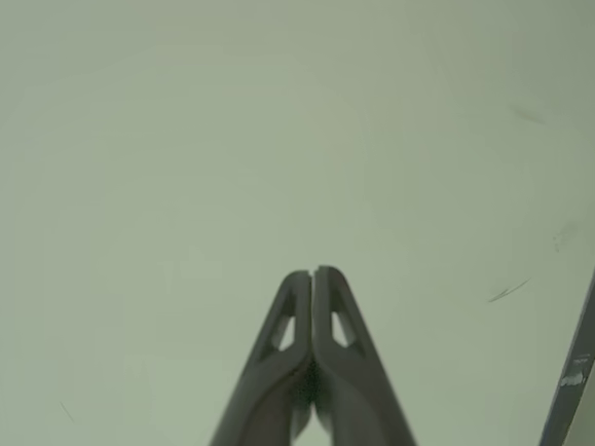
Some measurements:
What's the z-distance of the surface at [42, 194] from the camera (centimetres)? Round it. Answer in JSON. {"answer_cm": 52}
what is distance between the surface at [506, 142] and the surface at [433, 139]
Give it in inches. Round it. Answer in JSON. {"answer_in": 4}
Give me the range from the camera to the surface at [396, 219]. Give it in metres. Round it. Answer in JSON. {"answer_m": 0.62}
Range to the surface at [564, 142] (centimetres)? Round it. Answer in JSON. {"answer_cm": 62}
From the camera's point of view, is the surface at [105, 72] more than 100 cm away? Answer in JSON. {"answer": false}
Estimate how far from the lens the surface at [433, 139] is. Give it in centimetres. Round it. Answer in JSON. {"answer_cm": 58}
